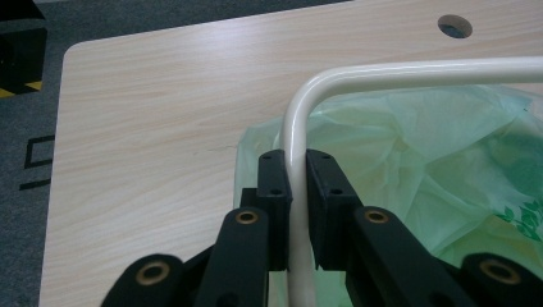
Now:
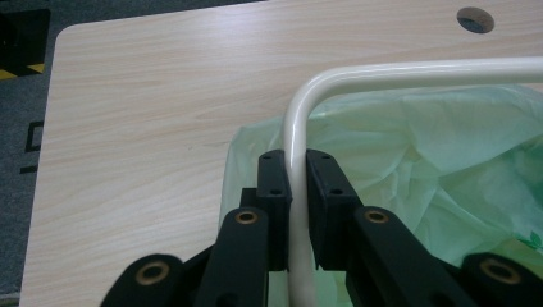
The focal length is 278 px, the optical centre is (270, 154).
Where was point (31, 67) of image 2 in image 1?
[29, 85]
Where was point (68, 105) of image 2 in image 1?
[78, 117]
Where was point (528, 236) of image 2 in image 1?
[503, 210]
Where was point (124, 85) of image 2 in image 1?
[130, 96]
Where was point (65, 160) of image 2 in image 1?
[77, 169]
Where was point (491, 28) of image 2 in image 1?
[469, 33]
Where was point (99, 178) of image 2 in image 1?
[110, 184]
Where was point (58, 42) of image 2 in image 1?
[66, 59]
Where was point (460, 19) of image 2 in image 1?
[441, 26]
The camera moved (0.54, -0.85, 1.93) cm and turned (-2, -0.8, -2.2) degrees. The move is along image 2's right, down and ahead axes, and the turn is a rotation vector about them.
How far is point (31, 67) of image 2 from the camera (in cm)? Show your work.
In image 1: (29, 85)
Lens distortion: small
Without the rotation = (29, 85) rotated by (2, 0.8, 2.2) degrees = (36, 66)
Shift in x = 36 − 31 = 5 px, too small to triangulate
Depth by eye ≈ 109.8 cm
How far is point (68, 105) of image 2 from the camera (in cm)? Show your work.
In image 1: (78, 117)
Lens distortion: small
Without the rotation = (78, 117) rotated by (2, 0.8, 2.2) degrees = (84, 100)
Shift in x = 84 − 68 = 16 px
Pixels from centre = 84 − 270 = -186 px
Depth = (focal length × move right − pixels from centre × move ahead) ÷ shift = (278 × 0.54 − (-186) × 1.93) ÷ 16 = (150.12 − (-358.98)) ÷ 16 = 509.1 ÷ 16 = 31.8 cm
